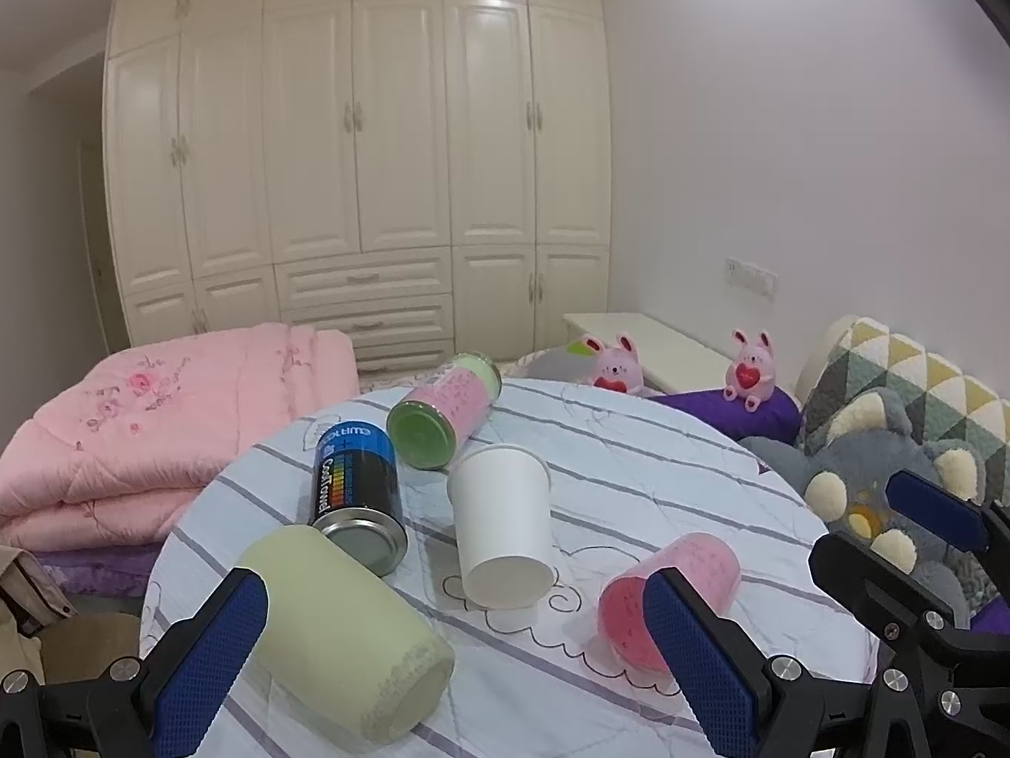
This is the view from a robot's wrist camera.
[request] How long would the white paper cup at [500, 489] be if I held it up to a ruler in cm? Digits only.
[reply] 10.5
[request] How wide do my fingers need to spread to hold the white paper cup at [500, 489] in cm? Digits only.
[reply] 5.7
[request] What is the true 3D distance from the pink cup at [705, 559] to the white paper cup at [500, 489] in cm? Digits only.
[reply] 12.9
